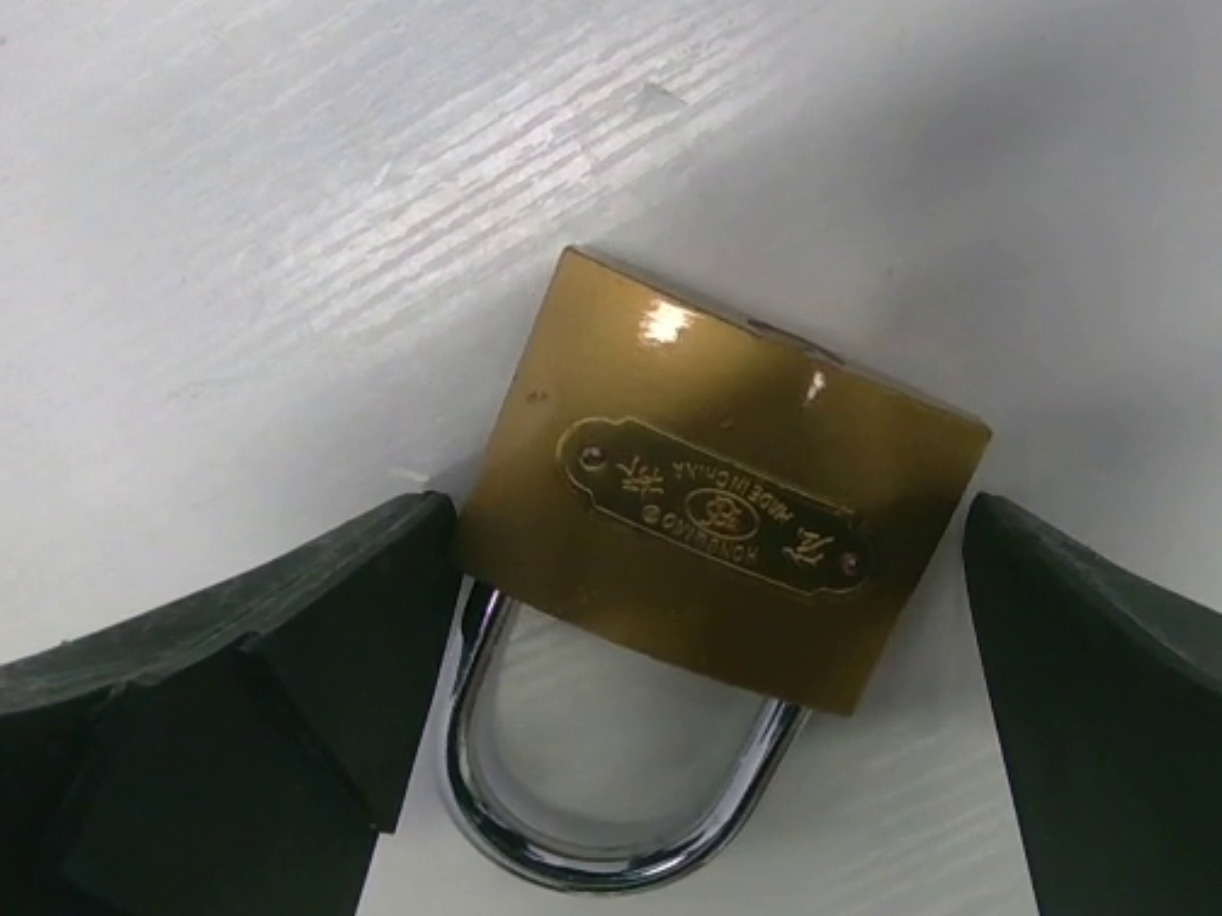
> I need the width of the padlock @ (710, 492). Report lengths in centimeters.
6.5 cm
